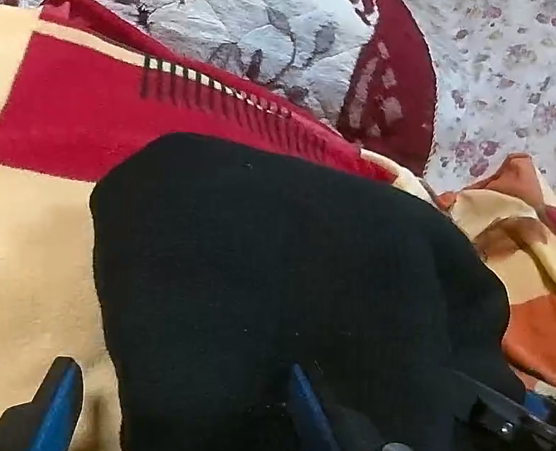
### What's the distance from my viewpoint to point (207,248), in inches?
4.7 in or so.

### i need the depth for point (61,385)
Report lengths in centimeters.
Somewhere near 9.1 cm.

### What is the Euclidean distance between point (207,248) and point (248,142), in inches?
6.9 in or so.

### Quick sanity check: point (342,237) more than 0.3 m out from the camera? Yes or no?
No

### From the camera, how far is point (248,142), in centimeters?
28.3 cm from the camera.

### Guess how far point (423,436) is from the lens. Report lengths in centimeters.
That's 12.5 cm.

